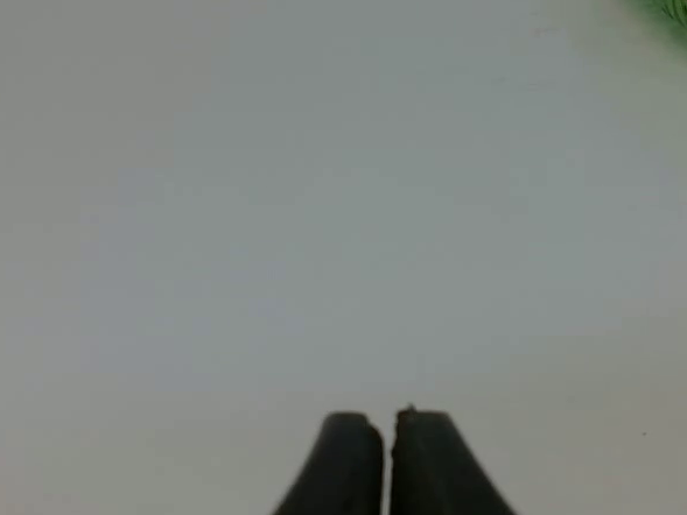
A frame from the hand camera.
If you stretched a string from the spot at x=408, y=411 straight to the spot at x=292, y=361, how long would it be? (Unit: cm) No need to be exact. Write numbers in words.
Five centimetres
If you stretched a string from the spot at x=191, y=268 straight to the spot at x=464, y=188, how long would it be? (Unit: cm) No need to be exact. Write numbers in words.
Ten centimetres
If you stretched a string from the spot at x=352, y=207 straight to the spot at x=319, y=85, how long would it be? (Unit: cm) No need to be exact. Write numbers in words.
Eight centimetres
How far into the scene is the spot at x=464, y=188, counting from the camera? (Unit: cm) No need to be exact. Write numbers in words.
Thirty-seven centimetres
what depth is the spot at x=191, y=268 at
(Unit: cm) No need to be exact. Write numbers in words.
Thirty-five centimetres
